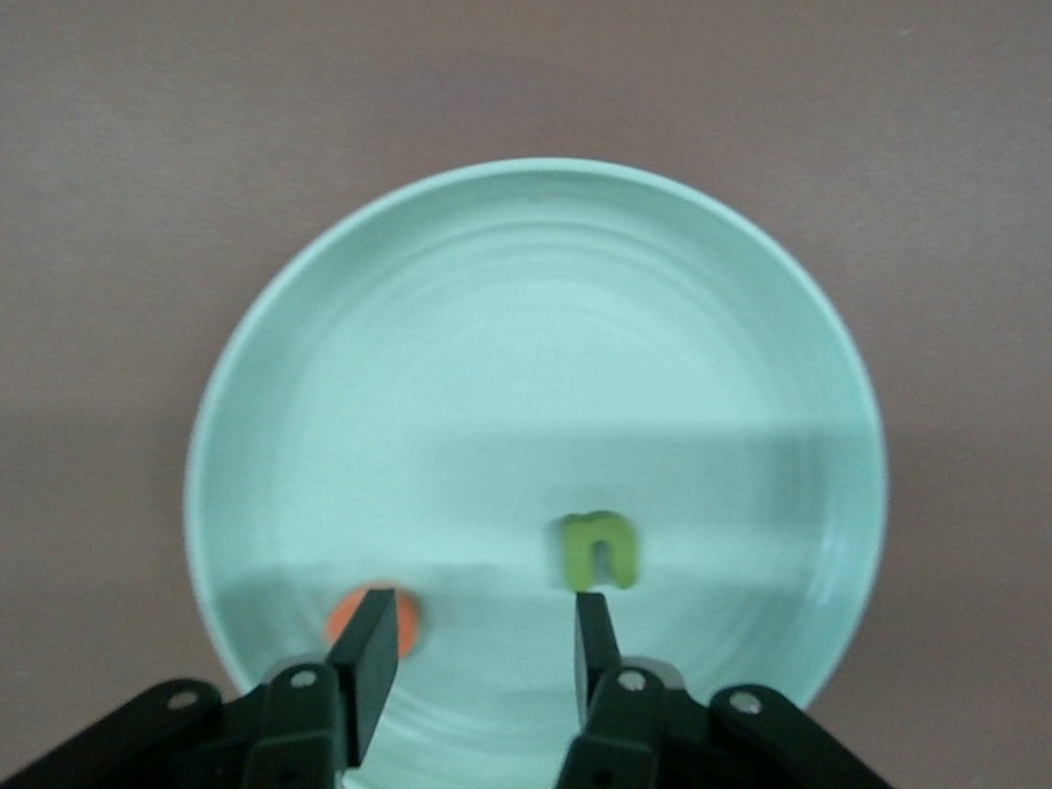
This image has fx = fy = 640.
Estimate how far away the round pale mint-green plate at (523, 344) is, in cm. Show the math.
Physical size ≈ 19.4 cm
Opposite edges: (192, 576), (861, 362)
Size in the image = √((861 − 192)² + (576 − 362)²) = 702 px
Depth = focal length × physical size ÷ size in the image = 640 × 19.4 ÷ 702 = 17.7 cm
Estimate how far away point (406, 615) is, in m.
0.20
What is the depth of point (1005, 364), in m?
0.21
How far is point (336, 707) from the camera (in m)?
0.11
